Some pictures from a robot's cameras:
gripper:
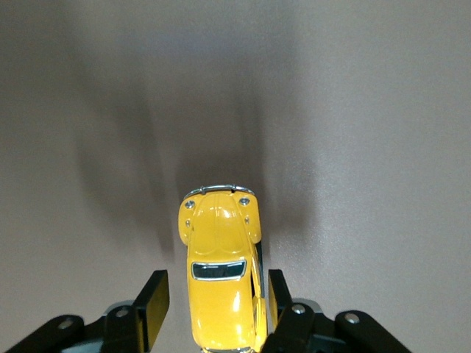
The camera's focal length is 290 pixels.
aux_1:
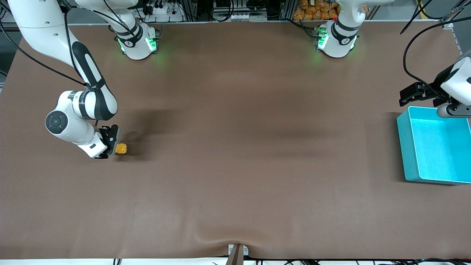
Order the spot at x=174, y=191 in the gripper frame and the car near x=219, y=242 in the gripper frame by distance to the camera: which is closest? The car near x=219, y=242 in the gripper frame.
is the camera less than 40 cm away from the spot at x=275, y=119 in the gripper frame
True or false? True.
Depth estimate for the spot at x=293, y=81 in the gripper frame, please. About 16.1 cm.
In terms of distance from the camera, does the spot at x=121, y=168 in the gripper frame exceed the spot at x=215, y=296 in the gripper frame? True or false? True.
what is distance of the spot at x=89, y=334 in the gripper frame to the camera About 10.6 cm.
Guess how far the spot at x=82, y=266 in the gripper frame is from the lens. About 18.9 cm.
